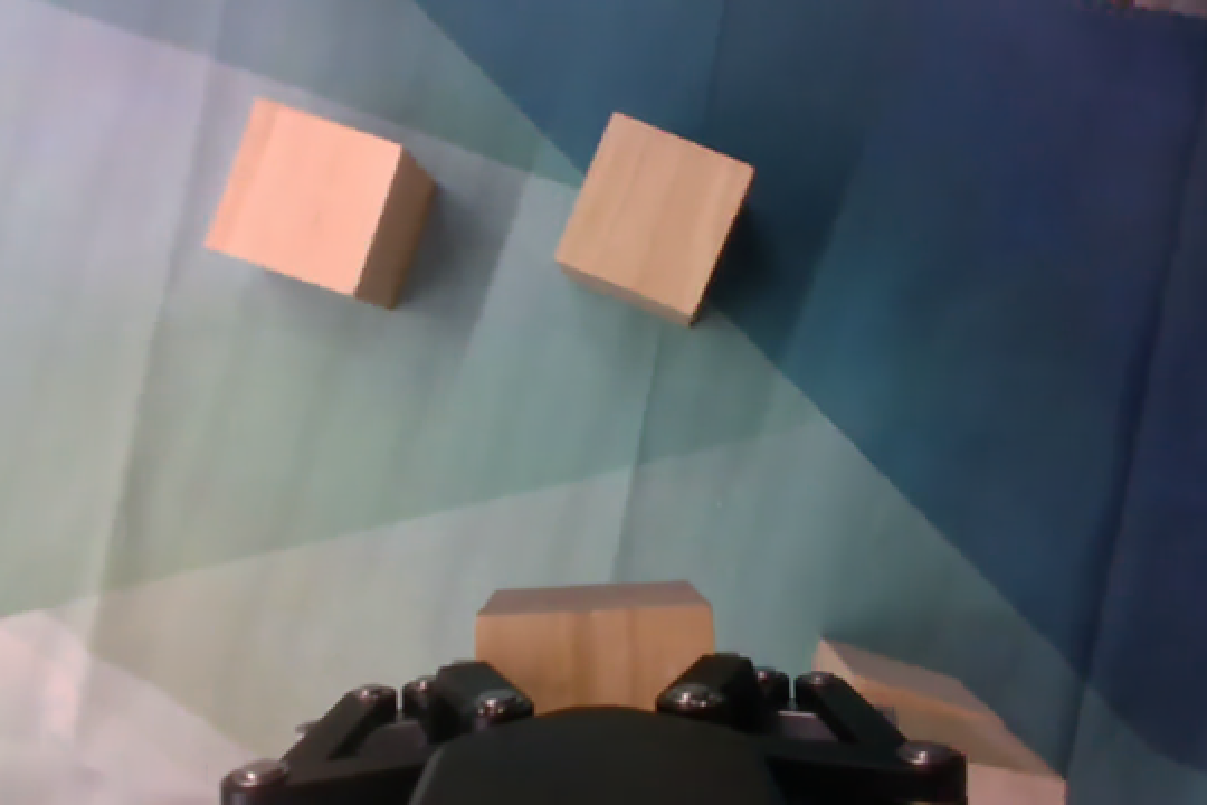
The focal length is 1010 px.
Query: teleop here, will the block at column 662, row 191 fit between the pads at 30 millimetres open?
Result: nope
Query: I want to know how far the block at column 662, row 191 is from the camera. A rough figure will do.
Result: 377 millimetres
